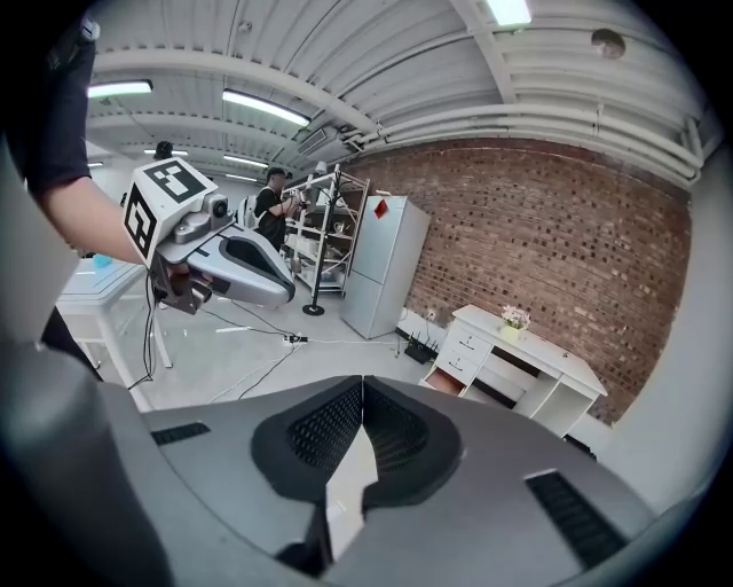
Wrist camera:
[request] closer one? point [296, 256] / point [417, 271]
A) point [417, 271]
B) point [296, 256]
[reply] A) point [417, 271]
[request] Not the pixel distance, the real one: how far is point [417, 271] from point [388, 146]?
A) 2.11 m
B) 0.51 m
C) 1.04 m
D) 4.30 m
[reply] A) 2.11 m
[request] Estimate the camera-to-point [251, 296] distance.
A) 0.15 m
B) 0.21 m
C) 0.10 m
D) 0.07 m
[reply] A) 0.15 m
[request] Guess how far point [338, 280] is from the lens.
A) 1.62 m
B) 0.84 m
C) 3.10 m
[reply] C) 3.10 m
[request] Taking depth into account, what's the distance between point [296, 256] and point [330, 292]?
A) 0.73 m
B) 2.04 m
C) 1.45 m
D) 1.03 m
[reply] D) 1.03 m
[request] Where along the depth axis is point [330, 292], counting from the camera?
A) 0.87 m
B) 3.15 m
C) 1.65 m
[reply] B) 3.15 m
